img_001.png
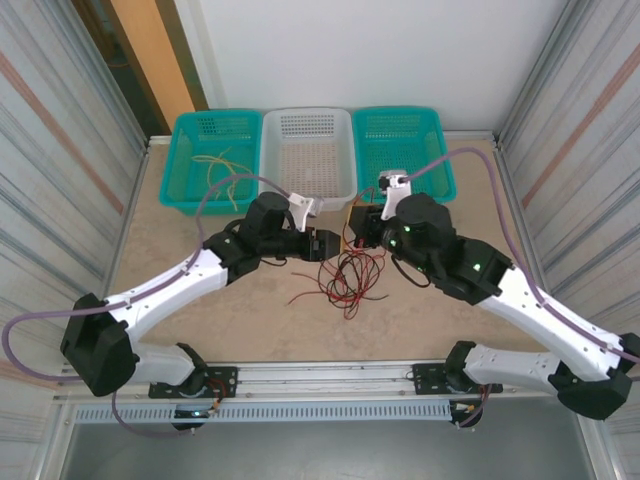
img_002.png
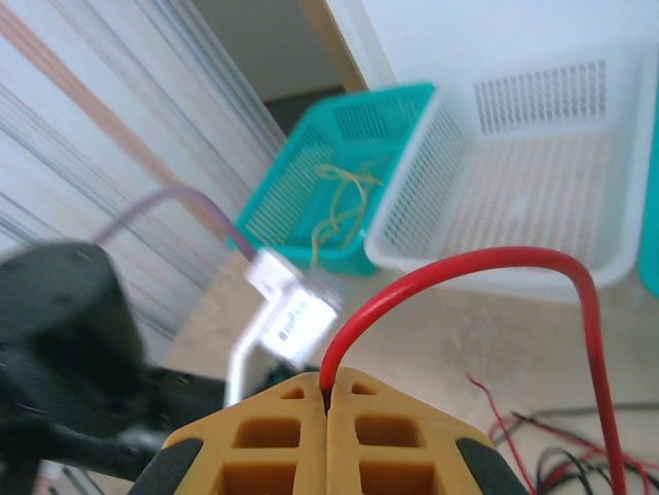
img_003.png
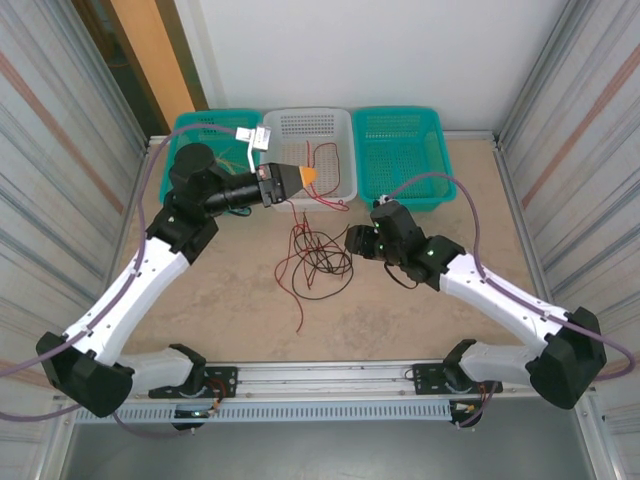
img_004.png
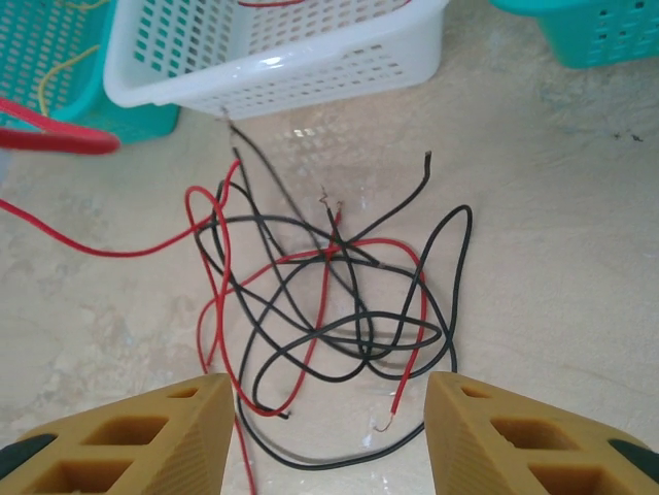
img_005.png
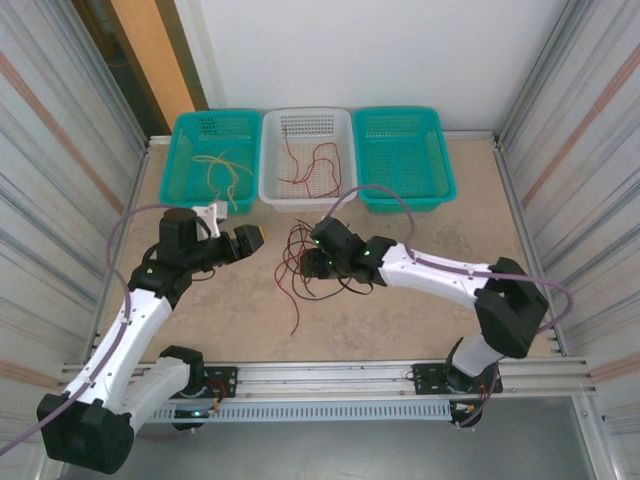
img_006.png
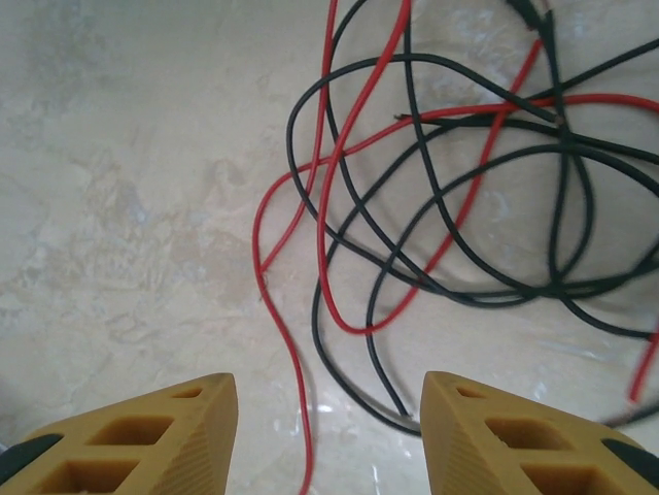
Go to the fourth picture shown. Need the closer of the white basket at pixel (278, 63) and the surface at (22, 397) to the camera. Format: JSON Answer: {"result": "white basket at pixel (278, 63)"}
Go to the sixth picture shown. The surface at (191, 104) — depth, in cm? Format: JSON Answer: {"result_cm": 25.5}
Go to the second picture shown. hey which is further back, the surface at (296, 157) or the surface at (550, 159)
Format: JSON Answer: {"result": "surface at (296, 157)"}
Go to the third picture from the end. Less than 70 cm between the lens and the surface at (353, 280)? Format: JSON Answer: {"result": true}
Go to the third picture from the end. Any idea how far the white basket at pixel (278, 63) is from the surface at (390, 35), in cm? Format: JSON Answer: {"result_cm": 6.4}
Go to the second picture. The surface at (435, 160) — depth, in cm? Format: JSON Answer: {"result_cm": 58.6}
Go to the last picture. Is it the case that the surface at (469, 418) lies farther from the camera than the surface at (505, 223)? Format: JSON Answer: {"result": false}
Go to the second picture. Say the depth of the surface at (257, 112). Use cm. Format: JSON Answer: {"result_cm": 89.2}
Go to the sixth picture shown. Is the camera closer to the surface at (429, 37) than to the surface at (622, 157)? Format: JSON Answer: {"result": false}
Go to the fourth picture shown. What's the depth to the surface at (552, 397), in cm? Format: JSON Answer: {"result_cm": 21.9}
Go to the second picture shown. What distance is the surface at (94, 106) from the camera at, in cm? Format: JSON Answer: {"result_cm": 66.4}
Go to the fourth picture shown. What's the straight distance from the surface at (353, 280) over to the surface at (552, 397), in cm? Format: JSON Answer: {"result_cm": 13.7}
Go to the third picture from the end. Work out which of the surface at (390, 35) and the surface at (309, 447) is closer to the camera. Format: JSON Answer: {"result": "surface at (390, 35)"}
